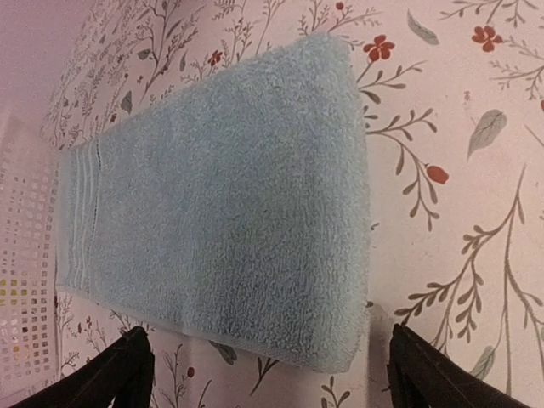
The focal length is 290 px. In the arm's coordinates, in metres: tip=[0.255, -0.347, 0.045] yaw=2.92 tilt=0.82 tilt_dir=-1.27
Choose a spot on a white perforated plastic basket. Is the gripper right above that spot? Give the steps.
White perforated plastic basket: pixel (29, 161)
Spot straight below the gripper: (293, 335)
Error right in the image ≈ -0.276 m
Error up in the image ≈ 0.124 m
Image right, in the arm's axes = (cos(yaw), sin(yaw)) = (cos(2.92), sin(2.92)) = (-0.976, 0.220)
Image up, in the arm's axes = (-sin(yaw), cos(yaw)) = (-0.220, -0.976)
Move = error right × image right + error up × image up = -0.276 × (-0.976, 0.220) + 0.124 × (-0.220, -0.976) = (0.242, -0.182) m
Goal = tip + move = (0.255, -0.347) + (0.242, -0.182) = (0.497, -0.529) m
Distance to move = √(0.242² + (-0.182)²) = 0.303 m
Lined up (within 0.02 m)? 0.303 ≥ 0.02, so no
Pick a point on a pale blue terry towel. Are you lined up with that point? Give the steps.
Pale blue terry towel: pixel (214, 212)
Spot straight below the gripper: (293, 335)
Error right in the image ≈ -0.047 m
Error up in the image ≈ 0.057 m
Image right, in the arm's axes = (cos(yaw), sin(yaw)) = (cos(2.92), sin(2.92)) = (-0.976, 0.220)
Image up, in the arm's axes = (-sin(yaw), cos(yaw)) = (-0.220, -0.976)
Move = error right × image right + error up × image up = -0.047 × (-0.976, 0.220) + 0.057 × (-0.220, -0.976) = (0.033, -0.066) m
Goal = tip + move = (0.255, -0.347) + (0.033, -0.066) = (0.288, -0.413) m
Distance to move = √(0.033² + (-0.066)²) = 0.074 m
Lined up (within 0.02 m)? 0.074 ≥ 0.02, so no
